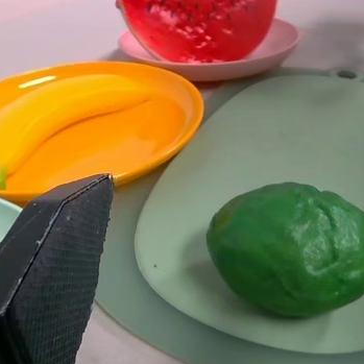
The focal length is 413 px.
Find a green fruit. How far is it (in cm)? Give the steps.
Position in the image: (292, 247)
Edges: (292, 183), (292, 317)
Apparent size = 317 - 183 = 134 px
Actual size: about 5.4 cm
Depth = focal length * actual size / apparent size = 413 * 5.4 / 134 = 16.6 cm
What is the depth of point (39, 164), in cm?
27.2
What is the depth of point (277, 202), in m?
0.166
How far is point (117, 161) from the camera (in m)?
0.274
